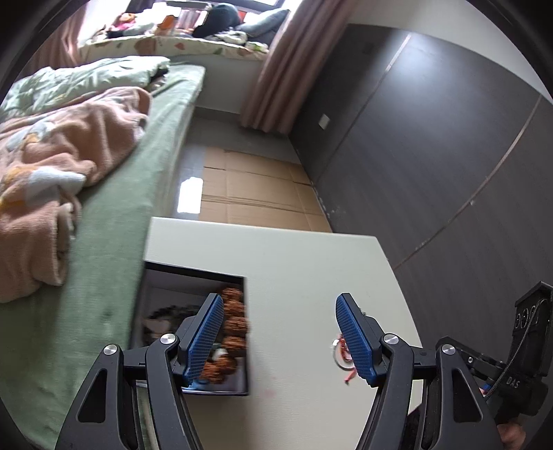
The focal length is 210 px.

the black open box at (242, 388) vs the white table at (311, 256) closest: black open box
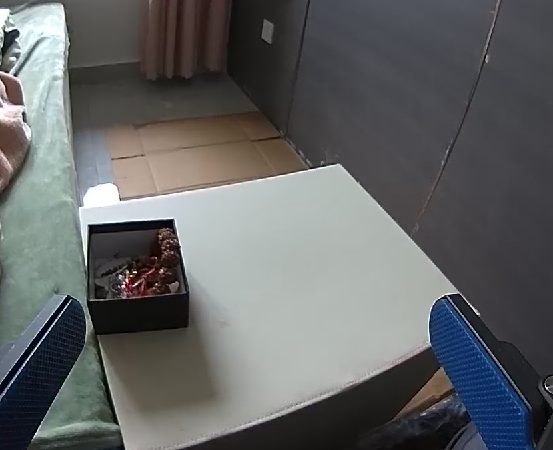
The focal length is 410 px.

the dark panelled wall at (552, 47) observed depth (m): 0.589
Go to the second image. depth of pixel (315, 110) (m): 1.378
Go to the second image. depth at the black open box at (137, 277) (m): 0.428
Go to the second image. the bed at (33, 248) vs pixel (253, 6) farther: pixel (253, 6)
